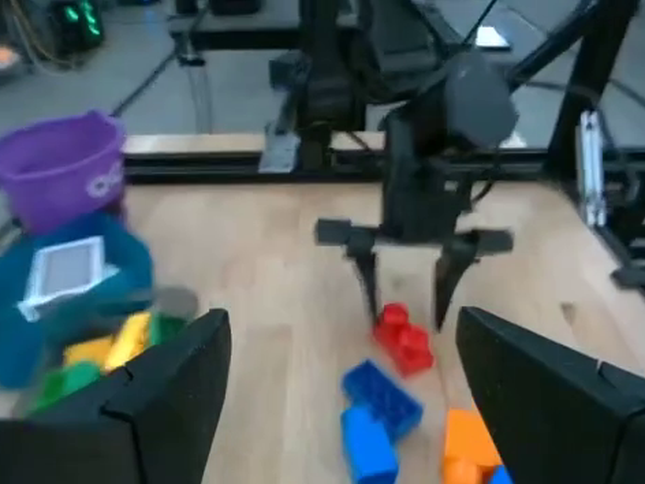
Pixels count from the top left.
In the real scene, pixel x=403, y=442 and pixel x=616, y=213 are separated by 54 centimeters, point to point.
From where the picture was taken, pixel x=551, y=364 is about 7 centimeters away.
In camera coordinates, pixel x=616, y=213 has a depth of 69 centimeters.
